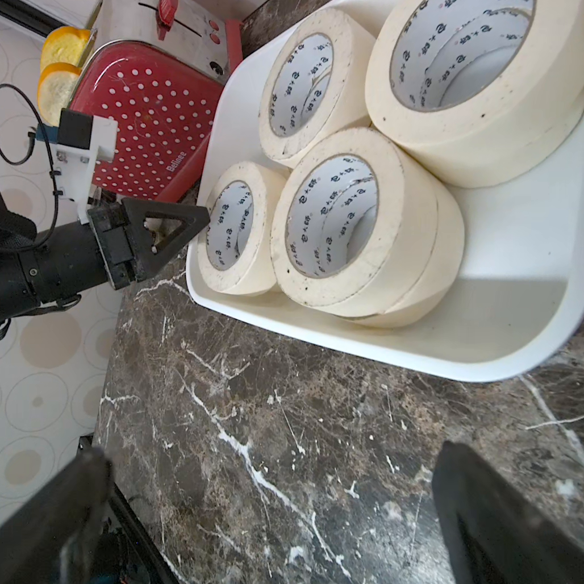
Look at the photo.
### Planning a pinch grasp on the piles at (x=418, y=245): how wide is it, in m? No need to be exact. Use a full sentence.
The estimated width of the piles at (x=418, y=245) is 0.13 m.

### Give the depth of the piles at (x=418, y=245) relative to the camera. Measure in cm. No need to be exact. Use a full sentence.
The camera sees the piles at (x=418, y=245) at a depth of 22 cm.

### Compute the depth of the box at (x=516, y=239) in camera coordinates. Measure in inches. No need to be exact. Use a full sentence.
The z-distance from the camera to the box at (x=516, y=239) is 9 in.

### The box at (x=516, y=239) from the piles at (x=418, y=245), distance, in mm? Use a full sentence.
The distance from the box at (x=516, y=239) to the piles at (x=418, y=245) is 68 mm.

